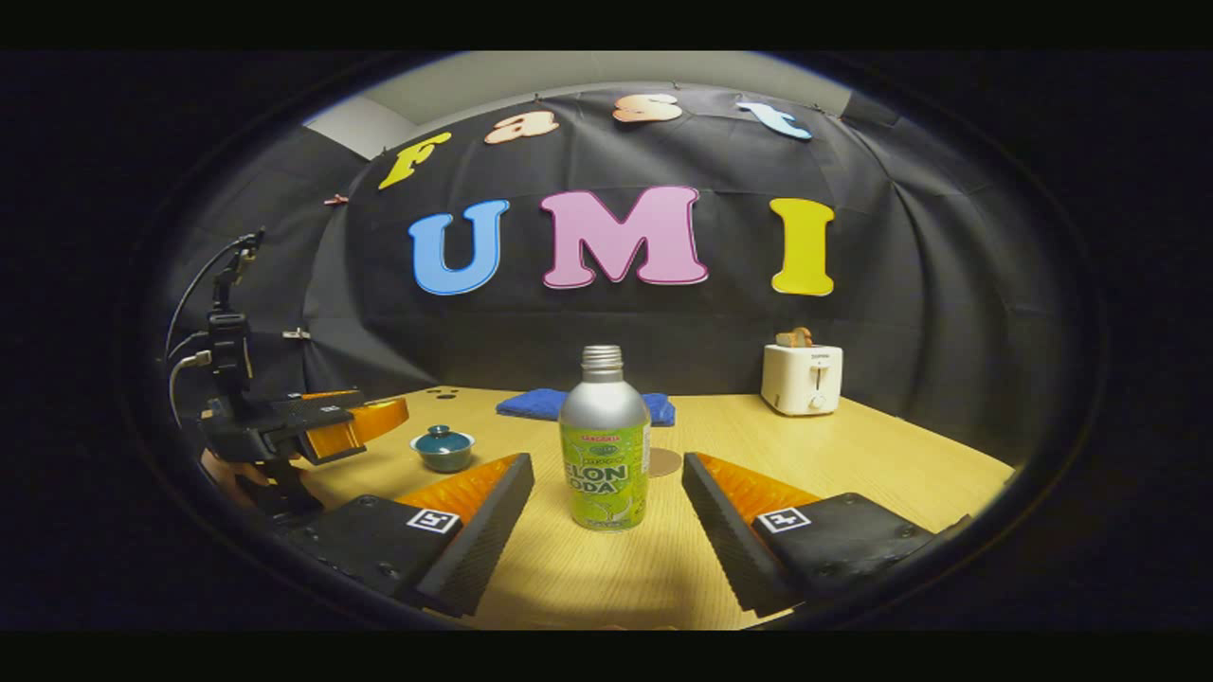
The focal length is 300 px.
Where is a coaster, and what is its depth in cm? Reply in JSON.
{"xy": [663, 457], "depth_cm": 37.0}
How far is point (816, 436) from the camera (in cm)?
37.9
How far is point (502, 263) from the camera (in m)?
0.660
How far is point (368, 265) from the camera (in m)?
0.599
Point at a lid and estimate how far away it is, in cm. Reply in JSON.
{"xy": [440, 441], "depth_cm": 30.1}
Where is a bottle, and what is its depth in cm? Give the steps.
Location: (604, 410)
Edges: (561, 438), (648, 438)
Size in pixels = 648 - 561 = 87 px
Physical size ~ 5.9 cm
Depth = focal length * physical size / size in pixels = 300 * 5.9 / 87 = 20.3 cm
